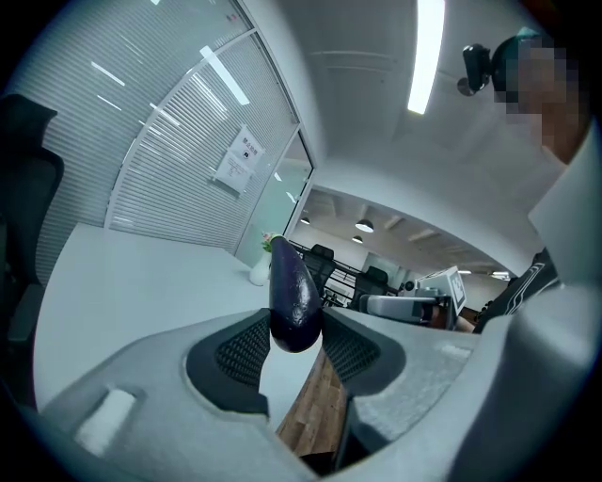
Q1. The eggplant located at (294, 299) or the spot at pixel (386, 165), farther from camera?
A1. the spot at pixel (386, 165)

Q2. How far off is the spot at pixel (411, 162) from whoever took this picture? Give it in meters.
A2. 2.14 m

Q3. hey which is further back, the spot at pixel (308, 207) or the spot at pixel (277, 110)
A3. the spot at pixel (308, 207)

Q4. Which is closer to where the photo was taken from, the spot at pixel (324, 279) or the spot at pixel (244, 188)?
A4. the spot at pixel (244, 188)

Q5. How far does the camera sit from the spot at pixel (340, 142)? Give it in meters.
A5. 2.61 m

